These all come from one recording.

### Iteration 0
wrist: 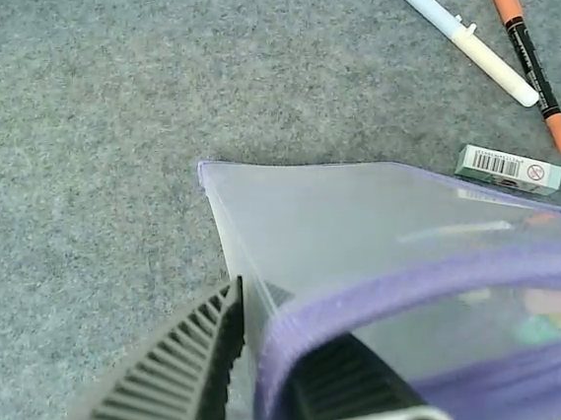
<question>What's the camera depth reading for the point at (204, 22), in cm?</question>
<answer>33.4</answer>

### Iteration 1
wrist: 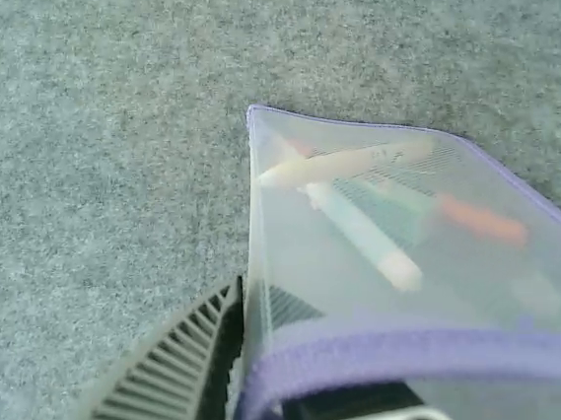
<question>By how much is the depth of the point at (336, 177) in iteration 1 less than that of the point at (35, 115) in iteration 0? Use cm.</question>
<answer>7.5</answer>
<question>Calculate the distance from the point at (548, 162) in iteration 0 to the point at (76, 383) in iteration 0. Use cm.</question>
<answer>33.2</answer>

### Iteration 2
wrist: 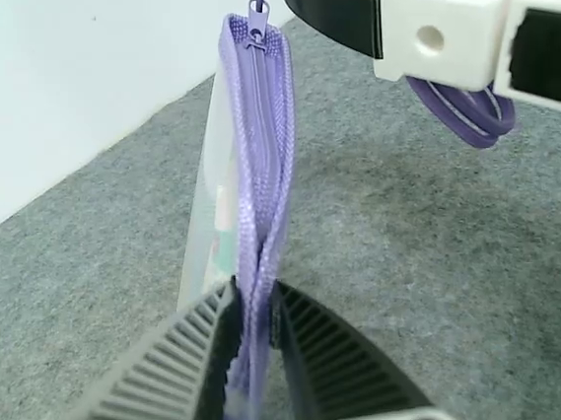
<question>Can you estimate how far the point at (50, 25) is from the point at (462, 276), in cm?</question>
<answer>45.5</answer>
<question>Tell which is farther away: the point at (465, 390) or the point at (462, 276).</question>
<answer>point at (462, 276)</answer>
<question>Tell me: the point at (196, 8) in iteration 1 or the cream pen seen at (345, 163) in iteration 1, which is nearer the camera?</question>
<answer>cream pen seen at (345, 163) in iteration 1</answer>
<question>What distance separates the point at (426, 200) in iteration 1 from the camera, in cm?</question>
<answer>23.8</answer>
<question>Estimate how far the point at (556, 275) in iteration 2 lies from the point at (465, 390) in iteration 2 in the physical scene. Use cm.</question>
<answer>10.0</answer>
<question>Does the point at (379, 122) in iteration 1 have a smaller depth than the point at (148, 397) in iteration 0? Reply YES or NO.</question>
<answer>NO.</answer>
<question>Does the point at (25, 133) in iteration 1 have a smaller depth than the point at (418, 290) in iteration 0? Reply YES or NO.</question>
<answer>NO.</answer>
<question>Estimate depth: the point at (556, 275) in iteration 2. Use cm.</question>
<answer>28.2</answer>
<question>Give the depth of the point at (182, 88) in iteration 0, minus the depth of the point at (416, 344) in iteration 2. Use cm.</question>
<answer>5.1</answer>
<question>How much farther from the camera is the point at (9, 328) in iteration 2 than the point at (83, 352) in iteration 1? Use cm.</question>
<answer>9.4</answer>
